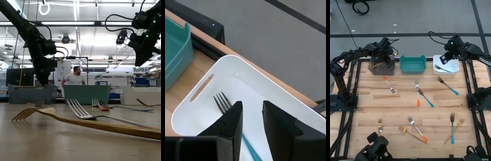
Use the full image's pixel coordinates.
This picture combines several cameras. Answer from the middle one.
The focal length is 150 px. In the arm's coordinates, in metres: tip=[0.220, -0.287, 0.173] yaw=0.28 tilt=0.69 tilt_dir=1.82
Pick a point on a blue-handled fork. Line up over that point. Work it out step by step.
Blue-handled fork: pixel (221, 102)
Where the gripper would land: (243, 120)
Offset right in the image ~ -0.042 m
Offset up in the image ~ 0.032 m
Image right, in the arm's axes = (cos(yaw), sin(yaw)) = (cos(0.28), sin(0.28)) = (0.961, 0.276)
Image up, in the arm's axes = (-sin(yaw), cos(yaw)) = (-0.276, 0.961)
Move = offset right * image right + offset up * image up = -0.042 * (0.961, 0.276) + 0.032 * (-0.276, 0.961) = (-0.049, 0.019) m
New position = tip + move = (0.220, -0.287) + (-0.049, 0.019) = (0.171, -0.268) m
Distance to move = sqrt((-0.049)**2 + 0.019**2) = 0.053 m
Lined up before the move (within 0.02 m)? 0.053 >= 0.02, so no
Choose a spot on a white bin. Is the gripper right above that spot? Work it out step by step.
White bin: pixel (210, 85)
Where the gripper would land: (243, 120)
Offset right in the image ~ -0.058 m
Offset up in the image ~ 0.056 m
Image right, in the arm's axes = (cos(yaw), sin(yaw)) = (cos(0.28), sin(0.28)) = (0.961, 0.276)
Image up, in the arm's axes = (-sin(yaw), cos(yaw)) = (-0.276, 0.961)
Move = offset right * image right + offset up * image up = -0.058 * (0.961, 0.276) + 0.056 * (-0.276, 0.961) = (-0.071, 0.038) m
New position = tip + move = (0.220, -0.287) + (-0.071, 0.038) = (0.149, -0.249) m
Distance to move = sqrt((-0.071)**2 + 0.038**2) = 0.081 m
Lined up (within 0.02 m)? 0.081 >= 0.02, so no
